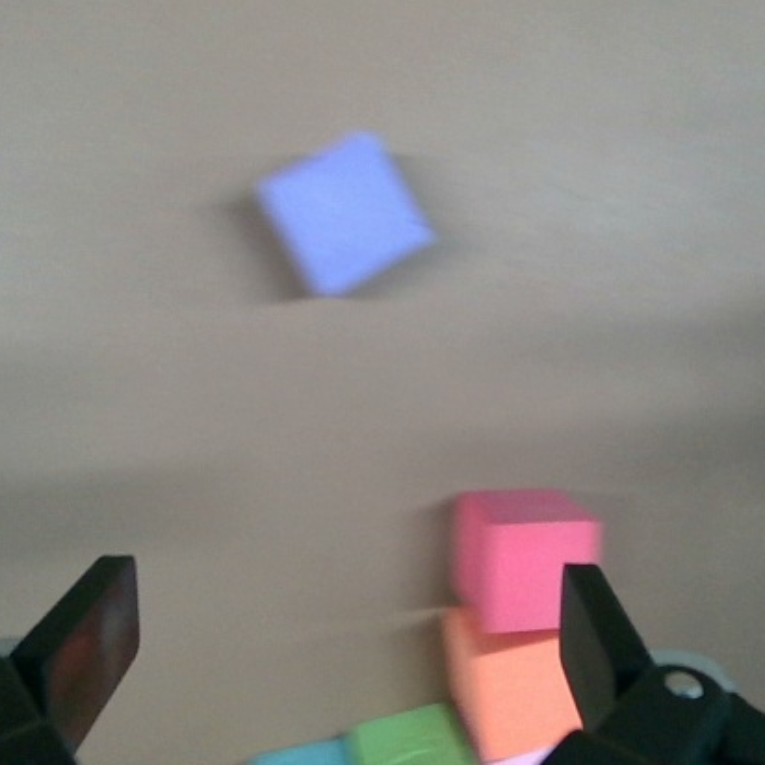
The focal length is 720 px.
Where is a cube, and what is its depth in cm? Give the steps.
Position in the image: (342, 212)
Edges: (285, 247), (403, 181)
Size in pixels = √((403 − 285)² + (247 − 181)²) = 135 px
Real size ≈ 6.7 cm
Distance from the camera = focal length × real size ÷ size in pixels = 720 × 6.7 ÷ 135 = 35.7 cm
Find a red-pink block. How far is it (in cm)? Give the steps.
Position in the image: (515, 537)
Edges: (528, 489), (528, 630)
Size in pixels = 630 − 489 = 141 px
Real size ≈ 8.0 cm
Distance from the camera = focal length × real size ÷ size in pixels = 720 × 8.0 ÷ 141 = 40.9 cm
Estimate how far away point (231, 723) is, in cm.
42.4
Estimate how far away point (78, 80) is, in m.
0.386
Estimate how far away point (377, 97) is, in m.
0.413
